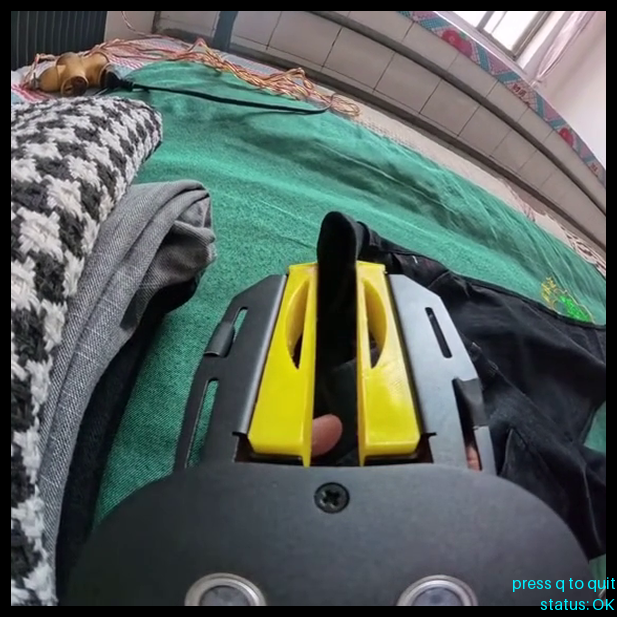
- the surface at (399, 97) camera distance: 114.8 cm
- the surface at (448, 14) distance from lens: 188.7 cm
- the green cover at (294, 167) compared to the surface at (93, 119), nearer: The surface at (93, 119)
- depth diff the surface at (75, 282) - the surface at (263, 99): -34.4 cm
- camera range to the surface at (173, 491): 5.3 cm
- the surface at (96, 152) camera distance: 13.8 cm
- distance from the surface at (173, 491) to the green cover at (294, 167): 45.7 cm
